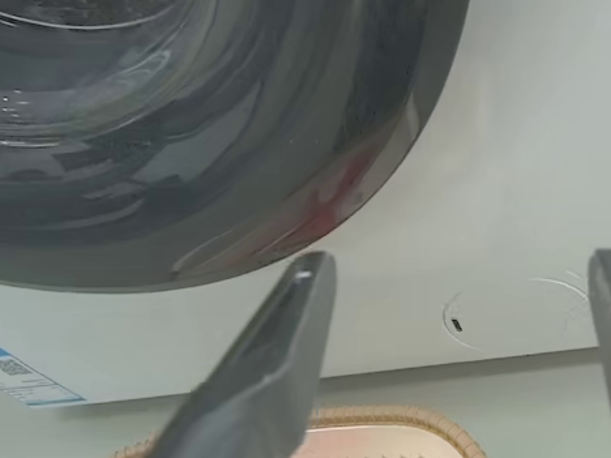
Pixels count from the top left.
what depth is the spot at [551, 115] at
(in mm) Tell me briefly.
Depth: 335 millimetres.
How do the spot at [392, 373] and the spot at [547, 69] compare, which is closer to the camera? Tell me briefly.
Should be the spot at [547, 69].
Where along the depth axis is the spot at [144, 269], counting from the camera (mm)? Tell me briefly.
Maybe 431 millimetres.
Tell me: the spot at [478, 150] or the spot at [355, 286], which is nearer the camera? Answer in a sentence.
The spot at [478, 150] is nearer the lens.
